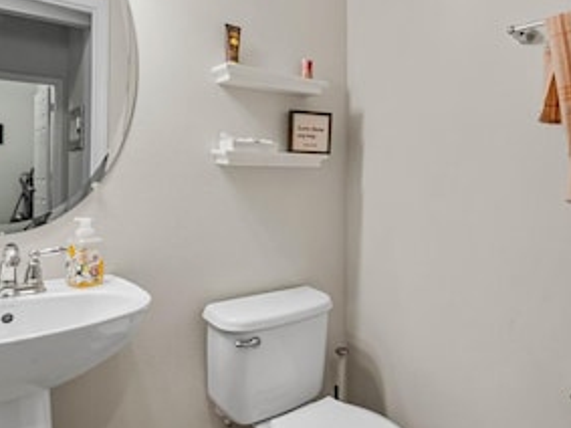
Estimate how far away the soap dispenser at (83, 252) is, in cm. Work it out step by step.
Edge pixels: (85, 217), (85, 288)
Actual size ≈ 18.0 cm
Apparent size = 288 - 217 = 71 px
Focal length ≈ 460 px
Distance = focal length * actual size / apparent size = 460 * 18.0 / 71 = 116.6 cm
